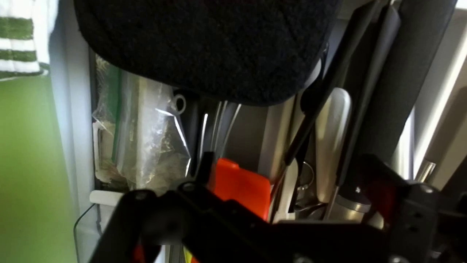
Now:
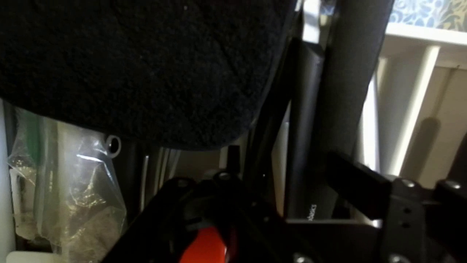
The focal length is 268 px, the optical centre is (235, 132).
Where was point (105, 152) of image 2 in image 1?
[175, 109]
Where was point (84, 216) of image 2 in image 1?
[157, 160]
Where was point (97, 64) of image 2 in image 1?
[183, 31]
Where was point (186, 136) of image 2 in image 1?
[251, 92]
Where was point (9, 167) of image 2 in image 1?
[93, 121]
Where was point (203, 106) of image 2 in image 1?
[266, 67]
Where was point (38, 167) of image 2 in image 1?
[118, 121]
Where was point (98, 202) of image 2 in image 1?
[168, 149]
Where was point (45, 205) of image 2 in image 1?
[126, 150]
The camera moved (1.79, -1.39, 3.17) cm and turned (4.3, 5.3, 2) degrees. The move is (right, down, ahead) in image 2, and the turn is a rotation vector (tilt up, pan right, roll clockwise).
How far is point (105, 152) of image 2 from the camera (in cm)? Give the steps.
In image 1: (175, 109)
Lens distortion: small
With the camera's turn undone = (175, 109) rotated by (-4.3, -5.3, -2) degrees = (148, 131)
Parallax in x = 148 - 105 = 43 px
Pixels from centre = 148 - 235 = -87 px
Depth = (focal length × move right - pixels from centre × move ahead) / parallax = (268 × 1.79 - (-87) × 3.17) / 43 = (479.72 - (-275.79)) / 43 = 755.51 / 43 = 17.6 cm
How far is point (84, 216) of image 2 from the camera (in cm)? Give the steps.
In image 1: (157, 160)
Lens distortion: small
With the camera's turn undone = (157, 160) rotated by (-4.3, -5.3, -2) degrees = (130, 185)
Parallax in x = 130 - 84 = 46 px
Pixels from centre = 130 - 235 = -105 px
Depth = (focal length × move right - pixels from centre × move ahead) / parallax = (268 × 1.79 - (-105) × 3.17) / 46 = (479.72 - (-332.85)) / 46 = 812.57 / 46 = 17.7 cm
